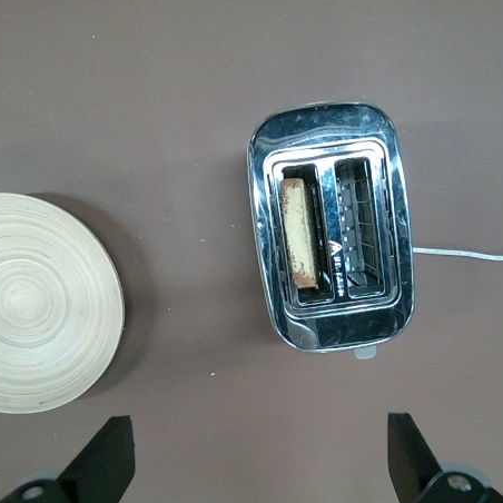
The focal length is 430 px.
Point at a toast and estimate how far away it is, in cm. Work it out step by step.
Pixel: (298, 233)
Edge pixels: (291, 179), (305, 287)
Apparent size = √((305 − 291)² + (287 − 179)²) = 109 px
True size ≈ 11.1 cm
Distance from the camera = focal length × true size / apparent size = 430 × 11.1 / 109 = 43.8 cm
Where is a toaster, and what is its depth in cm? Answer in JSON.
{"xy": [398, 253], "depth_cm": 43.6}
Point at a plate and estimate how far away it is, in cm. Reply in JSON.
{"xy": [21, 303], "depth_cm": 60.1}
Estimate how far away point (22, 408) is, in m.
0.59
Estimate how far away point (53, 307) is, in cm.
60.1
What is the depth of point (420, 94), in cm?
58.8
